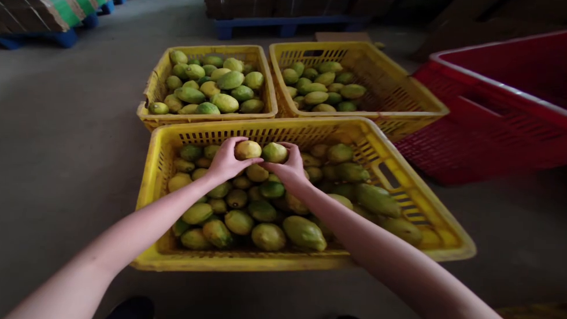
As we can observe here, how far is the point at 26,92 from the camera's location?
1.863ft

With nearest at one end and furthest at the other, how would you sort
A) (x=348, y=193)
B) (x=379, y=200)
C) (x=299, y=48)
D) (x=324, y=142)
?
(x=379, y=200), (x=348, y=193), (x=324, y=142), (x=299, y=48)

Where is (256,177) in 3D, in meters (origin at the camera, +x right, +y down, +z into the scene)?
(-0.065, 0.061, 0.465)

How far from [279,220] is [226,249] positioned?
14.4 centimetres

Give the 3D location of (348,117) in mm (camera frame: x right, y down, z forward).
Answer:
(137, -129, 502)

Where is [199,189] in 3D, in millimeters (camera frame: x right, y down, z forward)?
(-136, 68, 282)

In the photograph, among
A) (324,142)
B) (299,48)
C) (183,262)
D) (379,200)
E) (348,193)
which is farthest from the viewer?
(299,48)

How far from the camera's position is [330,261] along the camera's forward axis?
29.3 centimetres

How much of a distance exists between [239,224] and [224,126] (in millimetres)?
290

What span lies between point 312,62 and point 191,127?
0.665 metres

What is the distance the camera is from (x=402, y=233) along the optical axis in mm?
391

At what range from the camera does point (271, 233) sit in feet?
1.182

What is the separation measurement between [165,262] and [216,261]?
71mm

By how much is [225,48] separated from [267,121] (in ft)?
1.656

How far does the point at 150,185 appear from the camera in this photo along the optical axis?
281mm

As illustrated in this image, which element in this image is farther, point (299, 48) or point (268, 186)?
point (299, 48)

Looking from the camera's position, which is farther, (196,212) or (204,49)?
(204,49)

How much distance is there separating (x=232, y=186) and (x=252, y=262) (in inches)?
9.86

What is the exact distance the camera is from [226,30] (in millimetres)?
1143

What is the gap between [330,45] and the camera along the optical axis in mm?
757

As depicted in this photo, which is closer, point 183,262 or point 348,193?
point 183,262

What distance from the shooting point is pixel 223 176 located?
1.050 feet

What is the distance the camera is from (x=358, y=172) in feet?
1.566
